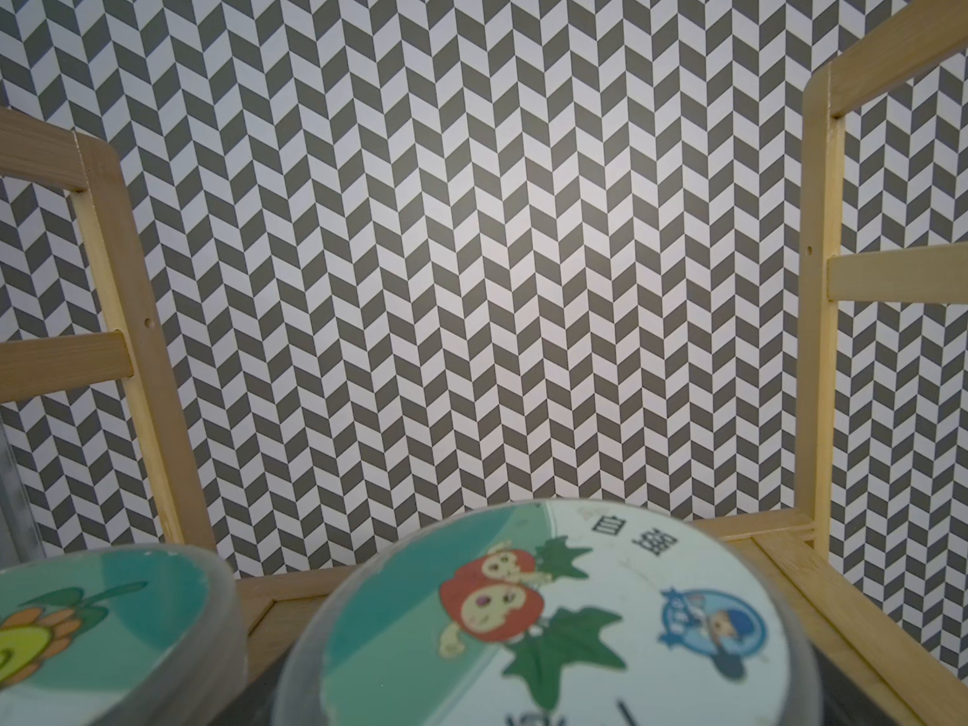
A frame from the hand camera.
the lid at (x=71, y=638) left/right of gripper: Left
